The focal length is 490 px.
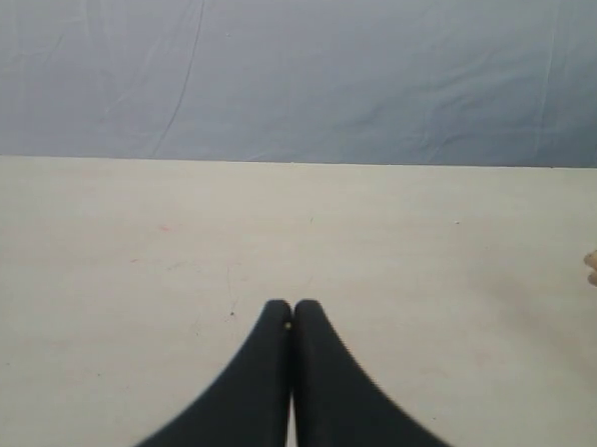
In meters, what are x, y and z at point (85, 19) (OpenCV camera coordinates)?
(-0.274, -0.263, 0.626)

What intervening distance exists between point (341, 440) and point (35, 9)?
70.2 centimetres

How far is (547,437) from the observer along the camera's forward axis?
1.131ft

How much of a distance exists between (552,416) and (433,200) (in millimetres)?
335

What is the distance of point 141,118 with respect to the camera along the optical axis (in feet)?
2.300

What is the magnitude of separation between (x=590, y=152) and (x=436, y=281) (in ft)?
1.968

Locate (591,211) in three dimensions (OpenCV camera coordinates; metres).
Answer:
(0.390, -0.017, 0.672)

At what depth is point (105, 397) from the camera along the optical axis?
334mm

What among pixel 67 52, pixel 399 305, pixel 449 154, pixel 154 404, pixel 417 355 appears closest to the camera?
pixel 154 404

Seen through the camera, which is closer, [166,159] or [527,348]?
[527,348]

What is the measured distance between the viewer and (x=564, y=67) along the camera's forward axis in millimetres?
810

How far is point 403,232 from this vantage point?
568 millimetres

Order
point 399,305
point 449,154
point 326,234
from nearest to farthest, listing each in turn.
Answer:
point 399,305
point 326,234
point 449,154

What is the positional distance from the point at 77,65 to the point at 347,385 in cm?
68.6

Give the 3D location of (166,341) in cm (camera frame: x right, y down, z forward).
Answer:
(-10.1, 9.1, 38.3)

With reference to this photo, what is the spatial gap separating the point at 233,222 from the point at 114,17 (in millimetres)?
327

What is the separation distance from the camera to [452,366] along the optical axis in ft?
1.287

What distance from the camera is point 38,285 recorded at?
16.66 inches

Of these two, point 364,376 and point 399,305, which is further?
point 399,305

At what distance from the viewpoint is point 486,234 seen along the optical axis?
0.586 meters

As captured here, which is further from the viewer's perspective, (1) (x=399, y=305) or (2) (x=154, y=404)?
(1) (x=399, y=305)

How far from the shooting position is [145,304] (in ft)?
1.366

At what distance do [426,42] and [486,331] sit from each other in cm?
48.1
